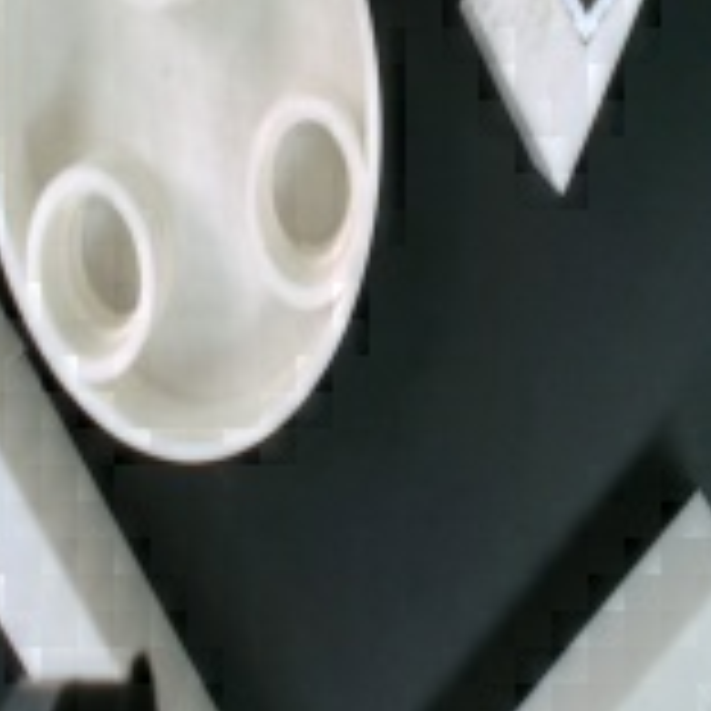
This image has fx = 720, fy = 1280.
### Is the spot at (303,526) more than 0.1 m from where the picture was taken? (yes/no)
Yes

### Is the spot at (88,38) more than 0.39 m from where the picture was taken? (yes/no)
No

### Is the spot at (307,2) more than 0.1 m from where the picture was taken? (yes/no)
Yes

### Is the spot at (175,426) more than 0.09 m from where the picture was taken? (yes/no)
Yes

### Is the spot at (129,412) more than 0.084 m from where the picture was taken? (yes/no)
Yes

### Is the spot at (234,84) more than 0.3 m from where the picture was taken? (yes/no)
No

